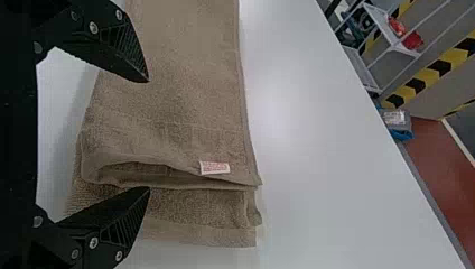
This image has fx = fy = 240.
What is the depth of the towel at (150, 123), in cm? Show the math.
Physical span ≈ 17.1 cm
Endpoints: (83, 123), (247, 123)
Span in the image = 247 - 83 = 164 px
Depth = focal length · physical span / span in the image = 240 · 17.1 / 164 = 25.0 cm
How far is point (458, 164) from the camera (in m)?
2.181
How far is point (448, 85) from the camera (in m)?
1.947
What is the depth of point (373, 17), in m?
1.838
